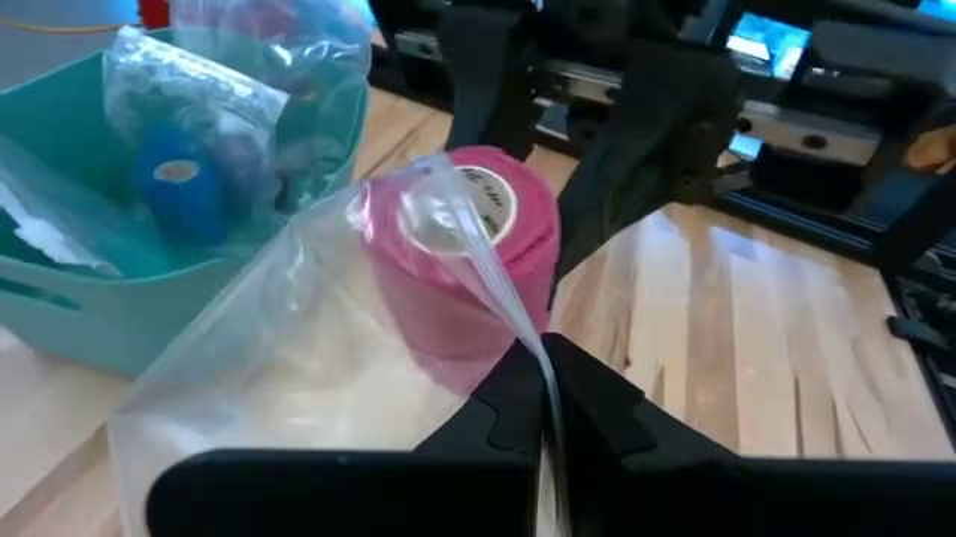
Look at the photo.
To grasp the blue roll near x=177, y=178, the gripper must open about 2.2 inches.
The estimated depth of the blue roll near x=177, y=178 from the camera is 14.0 inches.
Physically, the blue roll near x=177, y=178 is about 3.8 inches in length.
